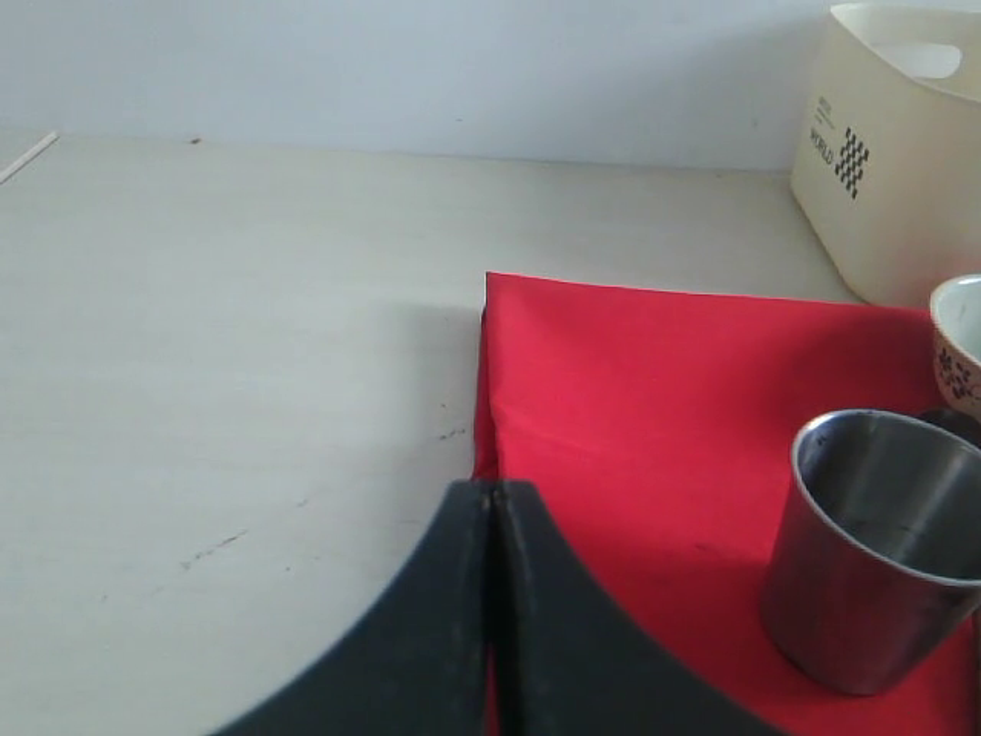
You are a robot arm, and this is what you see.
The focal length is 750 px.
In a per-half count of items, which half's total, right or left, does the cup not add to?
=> left
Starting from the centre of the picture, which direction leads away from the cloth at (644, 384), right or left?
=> left
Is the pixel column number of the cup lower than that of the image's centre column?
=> no
